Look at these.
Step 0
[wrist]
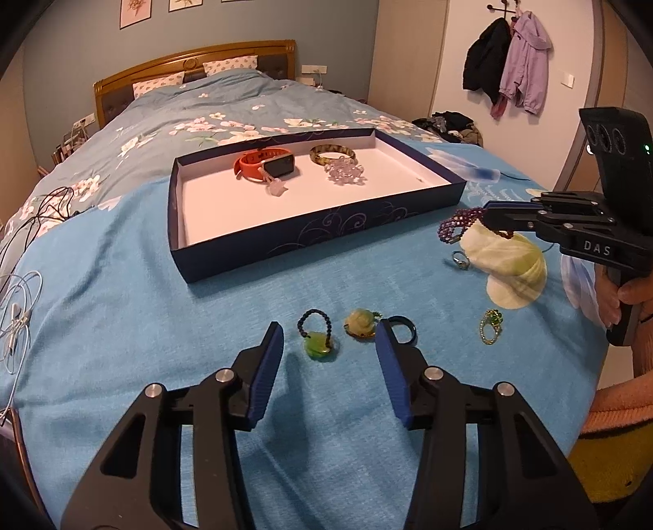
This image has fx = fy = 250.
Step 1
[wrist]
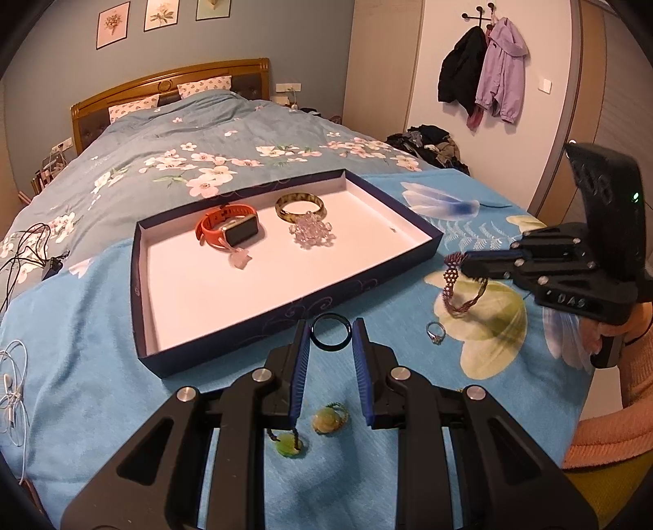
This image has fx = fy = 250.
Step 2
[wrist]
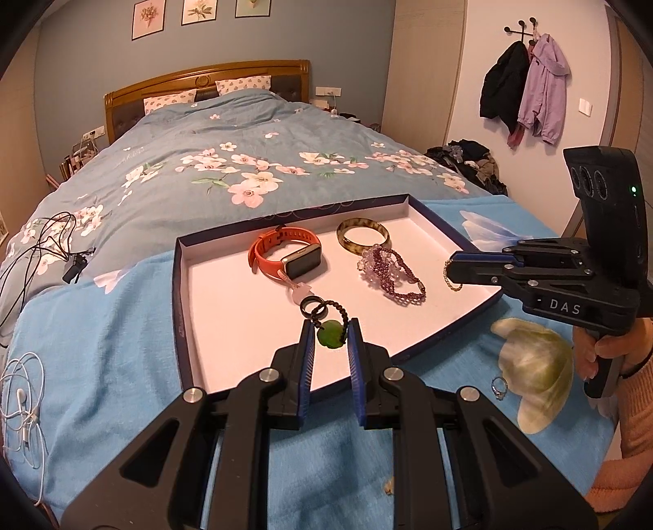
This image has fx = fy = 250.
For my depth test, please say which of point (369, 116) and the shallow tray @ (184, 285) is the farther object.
Point (369, 116)
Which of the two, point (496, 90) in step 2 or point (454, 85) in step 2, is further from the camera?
Point (454, 85) in step 2
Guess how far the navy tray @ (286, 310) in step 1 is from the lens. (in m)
0.170 meters
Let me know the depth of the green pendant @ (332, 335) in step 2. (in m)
0.123 meters
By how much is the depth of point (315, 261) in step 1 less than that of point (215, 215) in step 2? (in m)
0.161 meters
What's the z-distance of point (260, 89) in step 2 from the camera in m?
1.501 meters
